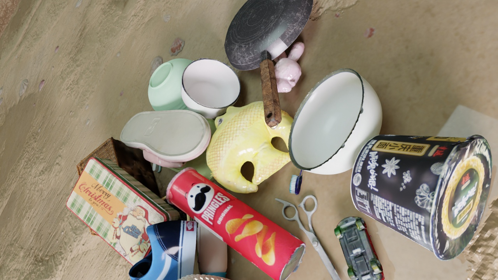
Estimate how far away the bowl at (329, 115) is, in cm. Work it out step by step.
Endpoints: (366, 81), (298, 168)
Real span: about 15.7 cm
Span in pixels = sqrt((366 - 298)^2 + (168 - 81)^2) = 110 px
Focal length: about 360 px
Depth = focal length * real span / span in pixels = 360 * 15.7 / 110 = 51.4 cm
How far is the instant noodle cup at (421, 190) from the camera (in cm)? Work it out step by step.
Endpoints: (350, 188), (491, 188)
Real span: about 16.3 cm
Span in pixels = 491 - 350 = 141 px
Depth = focal length * real span / span in pixels = 360 * 16.3 / 141 = 41.6 cm
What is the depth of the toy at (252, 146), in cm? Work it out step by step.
Endpoints: (251, 102), (251, 193)
Real span: about 15.5 cm
Span in pixels = 193 - 102 = 91 px
Depth = focal length * real span / span in pixels = 360 * 15.5 / 91 = 61.3 cm
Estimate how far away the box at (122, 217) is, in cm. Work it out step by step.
Endpoints: (75, 183), (150, 249)
Real span: about 17.9 cm
Span in pixels = sqrt((150 - 75)^2 + (249 - 183)^2) = 100 px
Depth = focal length * real span / span in pixels = 360 * 17.9 / 100 = 64.4 cm
